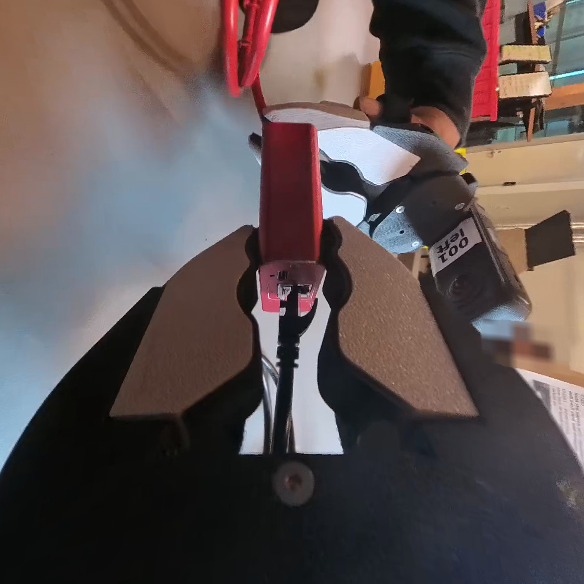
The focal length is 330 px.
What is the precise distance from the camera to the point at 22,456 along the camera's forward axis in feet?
0.199

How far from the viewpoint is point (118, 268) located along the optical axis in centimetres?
15.1

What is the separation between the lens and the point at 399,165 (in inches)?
7.47

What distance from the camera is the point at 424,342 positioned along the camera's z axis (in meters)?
0.079

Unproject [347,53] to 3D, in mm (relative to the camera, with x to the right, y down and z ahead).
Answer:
(65, -275, 351)

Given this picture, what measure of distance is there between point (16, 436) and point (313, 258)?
0.405 feet

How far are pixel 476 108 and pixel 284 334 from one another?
0.975 metres

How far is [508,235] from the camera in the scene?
208.0 cm

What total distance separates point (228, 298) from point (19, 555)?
5.6 cm

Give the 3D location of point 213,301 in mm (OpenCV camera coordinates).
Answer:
(-21, 2, 90)

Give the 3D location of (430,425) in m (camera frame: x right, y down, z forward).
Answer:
(0.026, 0.024, 0.065)

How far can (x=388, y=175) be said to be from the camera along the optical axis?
0.194 meters

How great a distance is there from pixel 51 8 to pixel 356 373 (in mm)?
167

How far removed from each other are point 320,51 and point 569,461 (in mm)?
353

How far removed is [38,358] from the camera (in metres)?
0.129

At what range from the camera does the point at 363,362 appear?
75 millimetres

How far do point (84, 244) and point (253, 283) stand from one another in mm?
84

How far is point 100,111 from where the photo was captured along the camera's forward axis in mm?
134
